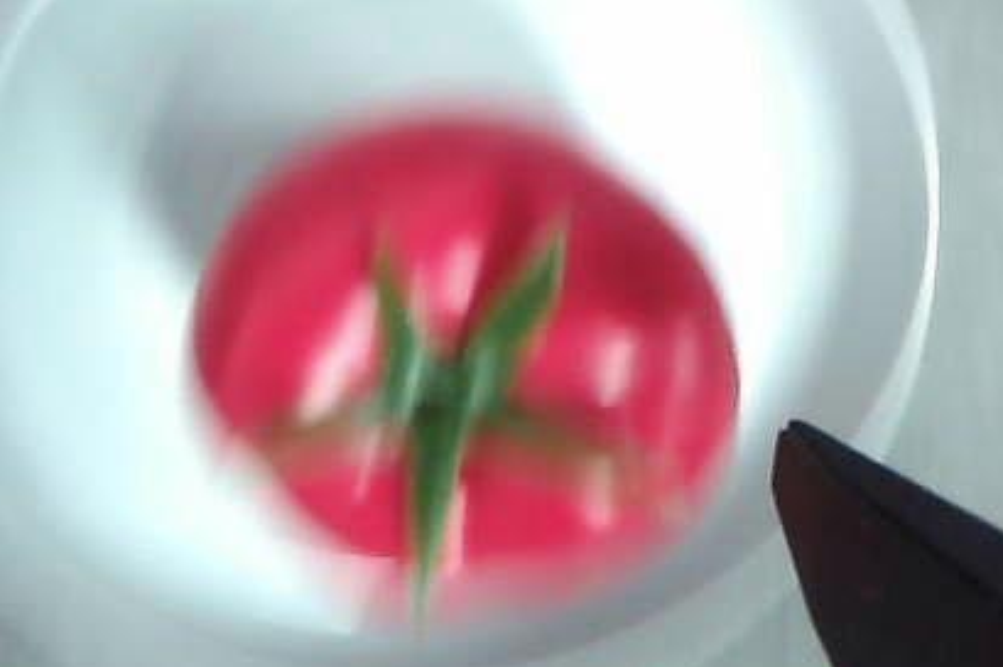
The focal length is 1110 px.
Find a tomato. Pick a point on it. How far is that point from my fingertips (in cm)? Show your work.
Where the fingertips would meet: pixel (378, 460), depth ≈ 12.3 cm
Tomato: pixel (467, 349), depth ≈ 15.2 cm
Ahead = object depth − fingertip depth = 15.2 − 12.3 = 2.9 cm
Right of the fingertips ≈ 1.2 cm
Down from the fingertips ≈ -0.8 cm
Distance = √(ahead² + right² + down²) = √(2.9² + 1.2² + (-0.8)²) = 3.2 cm
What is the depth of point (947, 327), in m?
0.22
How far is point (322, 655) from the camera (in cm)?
22.8
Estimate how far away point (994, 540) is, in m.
0.09
